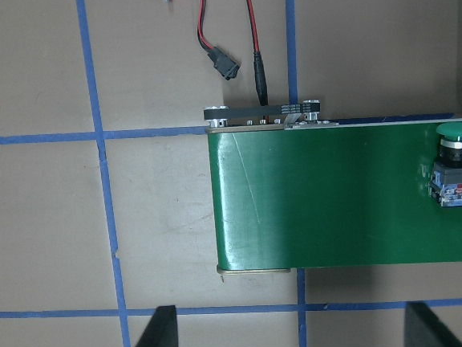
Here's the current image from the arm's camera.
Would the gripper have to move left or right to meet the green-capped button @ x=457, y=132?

Right, I think.

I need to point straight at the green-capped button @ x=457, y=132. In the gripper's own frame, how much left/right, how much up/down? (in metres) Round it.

Shift 0.18 metres to the right and 0.08 metres up.

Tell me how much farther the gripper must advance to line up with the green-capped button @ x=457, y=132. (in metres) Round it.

0.21 metres in the pointing direction.

